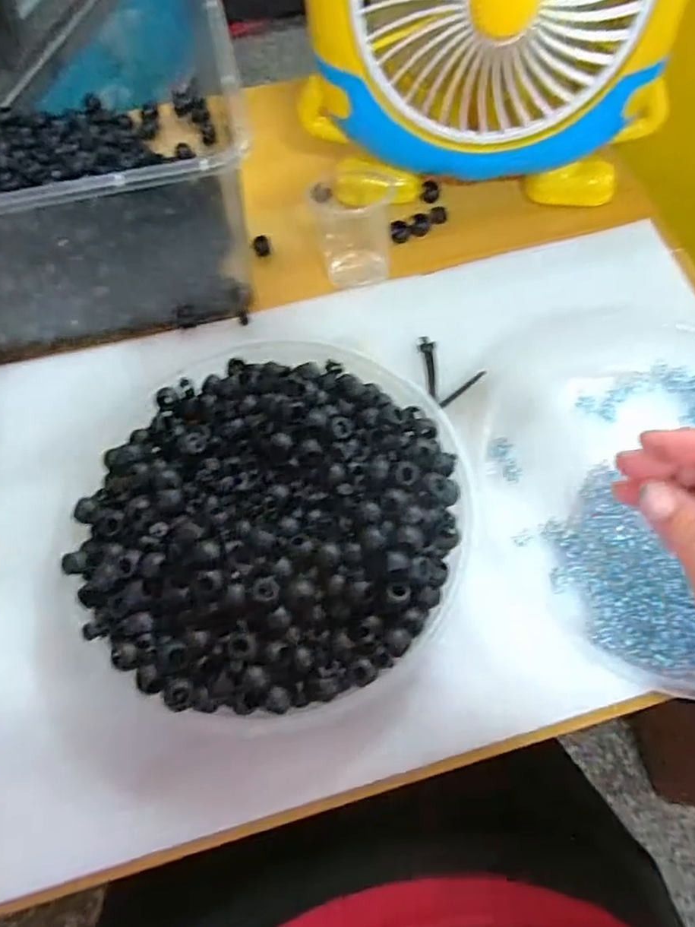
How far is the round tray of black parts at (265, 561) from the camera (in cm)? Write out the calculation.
Edges: (59, 563), (465, 563)
Physical size ~ 23.5 cm
Size in pixels = 465 - 59 = 406 px
Focal length ~ 600 px
Depth = focal length * physical size / size in pixels = 600 * 23.5 / 406 = 34.7 cm
